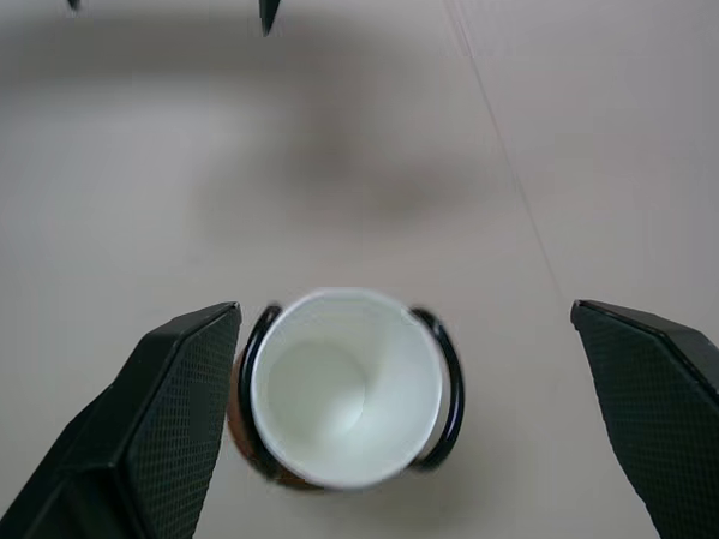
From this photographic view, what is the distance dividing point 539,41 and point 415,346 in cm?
36.0

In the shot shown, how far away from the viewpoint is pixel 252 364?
19.7cm

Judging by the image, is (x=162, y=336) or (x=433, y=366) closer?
(x=162, y=336)

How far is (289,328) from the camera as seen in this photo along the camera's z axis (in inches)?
9.23

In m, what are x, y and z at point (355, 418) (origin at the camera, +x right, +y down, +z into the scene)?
(-0.002, 0.081, 0.258)

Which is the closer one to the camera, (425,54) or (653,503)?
(653,503)

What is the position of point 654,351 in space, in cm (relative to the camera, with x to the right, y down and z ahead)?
(4.7, 1.3, 7.5)

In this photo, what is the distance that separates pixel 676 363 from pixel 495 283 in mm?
278

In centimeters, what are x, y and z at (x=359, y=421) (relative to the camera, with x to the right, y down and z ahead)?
(0.0, 8.2, 25.4)

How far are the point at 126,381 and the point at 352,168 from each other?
297 millimetres

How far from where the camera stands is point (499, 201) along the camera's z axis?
372 millimetres

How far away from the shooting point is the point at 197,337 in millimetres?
78

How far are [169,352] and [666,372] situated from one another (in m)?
0.075

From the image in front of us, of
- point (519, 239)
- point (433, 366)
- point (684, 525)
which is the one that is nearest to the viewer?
point (684, 525)

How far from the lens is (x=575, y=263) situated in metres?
0.370

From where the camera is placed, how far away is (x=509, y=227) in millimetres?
366

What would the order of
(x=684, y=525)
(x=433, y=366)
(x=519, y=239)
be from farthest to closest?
(x=519, y=239)
(x=433, y=366)
(x=684, y=525)

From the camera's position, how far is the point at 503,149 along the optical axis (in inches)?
15.31

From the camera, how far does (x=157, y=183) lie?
0.307 metres

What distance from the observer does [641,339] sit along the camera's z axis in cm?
7.8

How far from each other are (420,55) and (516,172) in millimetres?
128

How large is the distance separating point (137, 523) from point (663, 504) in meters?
0.077

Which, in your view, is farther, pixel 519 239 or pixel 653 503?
pixel 519 239
